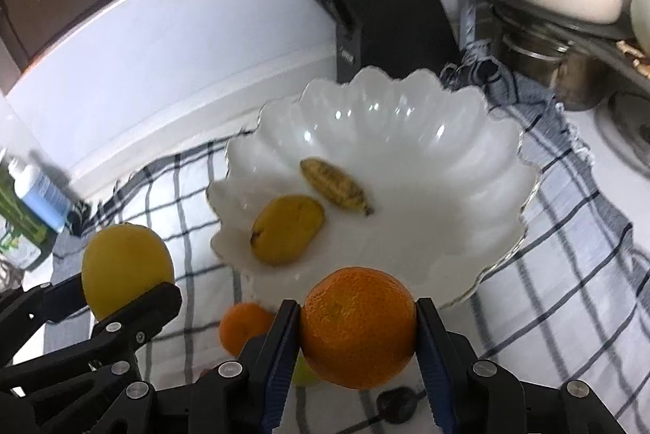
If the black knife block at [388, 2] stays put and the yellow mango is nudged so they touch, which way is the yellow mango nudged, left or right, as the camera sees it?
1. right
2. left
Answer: 1.
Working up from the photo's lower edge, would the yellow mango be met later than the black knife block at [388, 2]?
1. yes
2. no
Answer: 2.
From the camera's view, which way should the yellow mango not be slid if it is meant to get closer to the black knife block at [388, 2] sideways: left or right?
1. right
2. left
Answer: 2.
